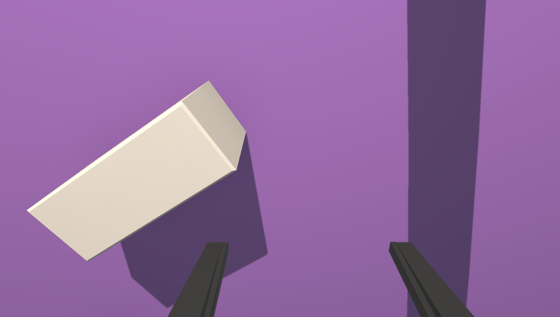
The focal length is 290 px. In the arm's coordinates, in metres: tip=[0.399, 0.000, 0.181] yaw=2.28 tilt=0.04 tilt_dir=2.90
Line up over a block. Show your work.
Block: at (145, 174)
Spot straight below the gripper: (288, 131)
Offset right in the picture: about -0.079 m
Offset up in the picture: about 0.000 m
Picture right, in the arm's axes = (cos(yaw), sin(yaw)) = (cos(2.28), sin(2.28)) = (-0.651, 0.759)
Picture up, in the arm's axes = (-sin(yaw), cos(yaw)) = (-0.759, -0.651)
Move = offset right * picture right + offset up * picture up = -0.079 * (-0.651, 0.759) + 0.000 * (-0.759, -0.651) = (0.051, -0.060) m
New position = tip + move = (0.399, 0.000) + (0.051, -0.060) = (0.450, -0.060) m
Distance to move = sqrt(0.051^2 + (-0.060)^2) = 0.079 m
Lined up to begin with (within 0.02 m)? 0.079 >= 0.02, so no
